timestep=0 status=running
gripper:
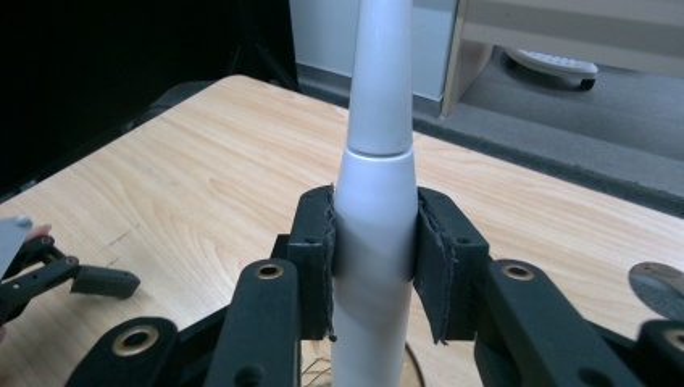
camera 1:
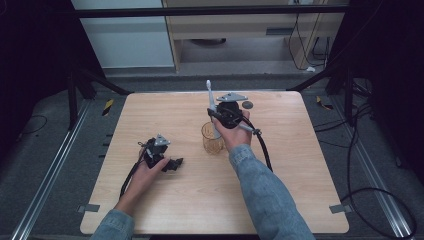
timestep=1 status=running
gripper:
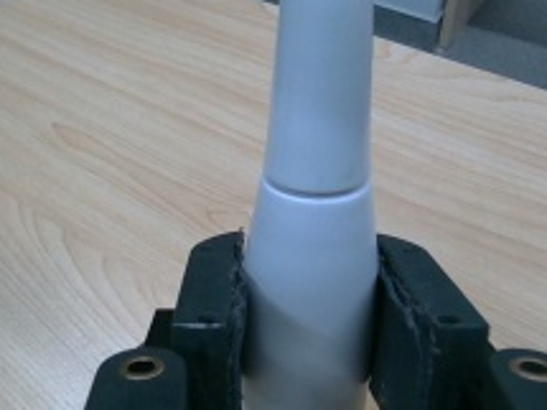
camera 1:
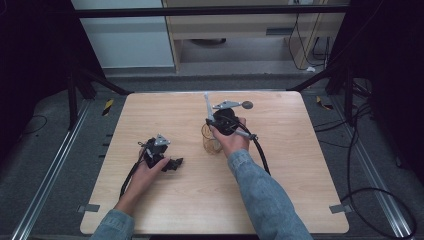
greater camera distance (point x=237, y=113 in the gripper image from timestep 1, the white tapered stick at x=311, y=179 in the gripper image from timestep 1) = Point x=237, y=113 in the gripper image from timestep 1
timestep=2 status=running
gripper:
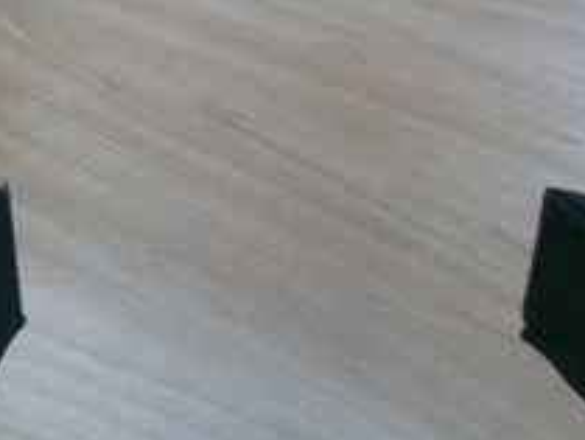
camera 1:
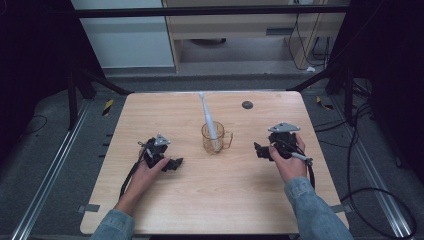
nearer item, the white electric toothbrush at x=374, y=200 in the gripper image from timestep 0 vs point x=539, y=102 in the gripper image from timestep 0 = The white electric toothbrush at x=374, y=200 in the gripper image from timestep 0
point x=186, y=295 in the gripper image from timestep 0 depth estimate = 27.1 centimeters
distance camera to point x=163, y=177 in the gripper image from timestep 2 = 21.6 centimeters
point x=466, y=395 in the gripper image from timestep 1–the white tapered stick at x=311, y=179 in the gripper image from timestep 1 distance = 3.7 centimeters
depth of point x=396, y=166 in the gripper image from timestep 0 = 8.2 centimeters
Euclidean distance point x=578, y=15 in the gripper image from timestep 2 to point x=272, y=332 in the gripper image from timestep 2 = 22.1 centimeters
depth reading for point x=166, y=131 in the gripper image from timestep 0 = 43.1 centimeters
